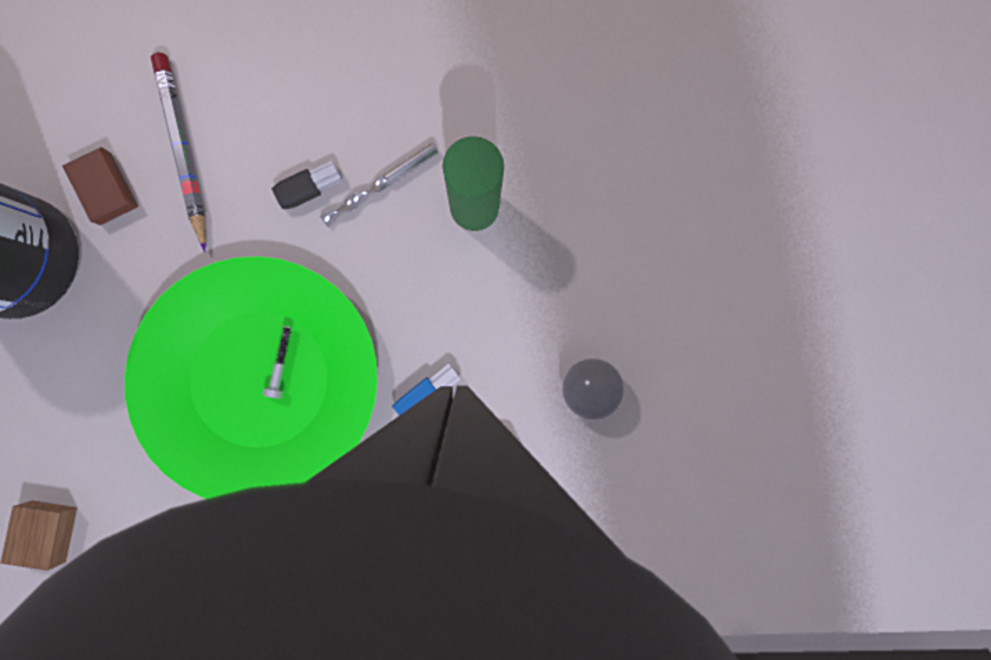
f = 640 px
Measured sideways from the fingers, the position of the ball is 6.0 cm right.
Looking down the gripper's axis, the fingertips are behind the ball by 19.5 cm.
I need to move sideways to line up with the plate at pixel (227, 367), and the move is 15.3 cm left.
